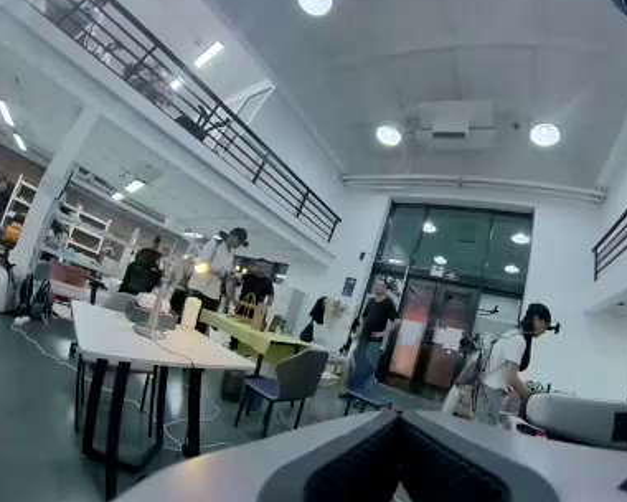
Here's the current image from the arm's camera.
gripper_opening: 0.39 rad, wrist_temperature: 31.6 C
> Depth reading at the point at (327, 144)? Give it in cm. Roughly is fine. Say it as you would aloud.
Five hundred ninety-six centimetres.
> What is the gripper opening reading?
The gripper opening reads 0.39 rad.
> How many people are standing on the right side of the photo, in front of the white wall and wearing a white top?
There is one person in a white top on the right.
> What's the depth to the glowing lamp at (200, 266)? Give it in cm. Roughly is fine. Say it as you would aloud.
One hundred twenty-four centimetres.
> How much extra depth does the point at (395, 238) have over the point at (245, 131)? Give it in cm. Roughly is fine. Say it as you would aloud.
One hundred forty-two centimetres.
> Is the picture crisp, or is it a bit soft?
It is a bit soft, with fine details blurred.
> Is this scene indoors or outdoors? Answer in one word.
Indoors
